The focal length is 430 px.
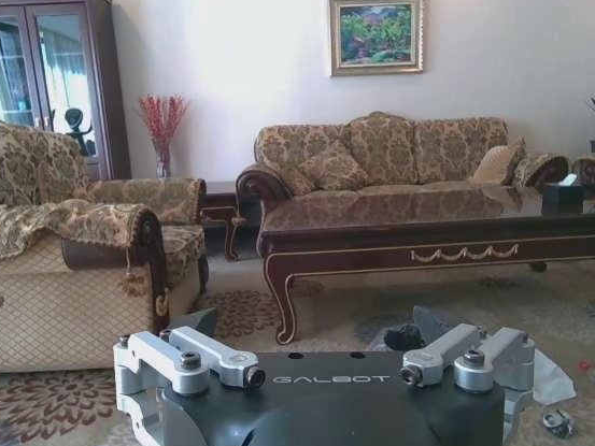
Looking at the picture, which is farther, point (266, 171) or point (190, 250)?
point (266, 171)

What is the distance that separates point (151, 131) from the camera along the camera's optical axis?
3.47 metres

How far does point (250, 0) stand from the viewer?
3.48 m

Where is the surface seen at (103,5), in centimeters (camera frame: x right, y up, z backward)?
(-152.8, 171.6, -329.9)

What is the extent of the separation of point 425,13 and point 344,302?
2669 millimetres

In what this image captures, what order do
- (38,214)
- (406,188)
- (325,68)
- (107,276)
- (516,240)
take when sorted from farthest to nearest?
(325,68) → (406,188) → (516,240) → (107,276) → (38,214)

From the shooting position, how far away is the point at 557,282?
2.38 m

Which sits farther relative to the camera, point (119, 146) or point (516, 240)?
point (119, 146)

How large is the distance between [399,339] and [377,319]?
0.65 meters

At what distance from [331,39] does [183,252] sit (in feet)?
8.29

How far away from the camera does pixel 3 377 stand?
5.451 feet

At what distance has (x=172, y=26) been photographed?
11.482 ft

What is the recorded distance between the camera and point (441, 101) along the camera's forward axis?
3.69m

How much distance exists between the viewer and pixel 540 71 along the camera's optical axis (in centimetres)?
365.5

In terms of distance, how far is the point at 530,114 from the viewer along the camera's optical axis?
12.217 feet

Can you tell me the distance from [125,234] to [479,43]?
3453 mm

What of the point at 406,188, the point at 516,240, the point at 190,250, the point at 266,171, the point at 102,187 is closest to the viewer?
the point at 516,240

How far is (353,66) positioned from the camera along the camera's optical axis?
3606 millimetres

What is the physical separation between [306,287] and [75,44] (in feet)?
8.34

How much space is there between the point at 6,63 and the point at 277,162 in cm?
224.1

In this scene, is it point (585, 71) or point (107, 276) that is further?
point (585, 71)

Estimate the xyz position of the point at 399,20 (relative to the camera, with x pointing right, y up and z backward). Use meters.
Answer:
(0.858, 1.700, -3.534)

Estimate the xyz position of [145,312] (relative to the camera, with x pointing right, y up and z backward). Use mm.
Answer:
(-562, -331, -1571)
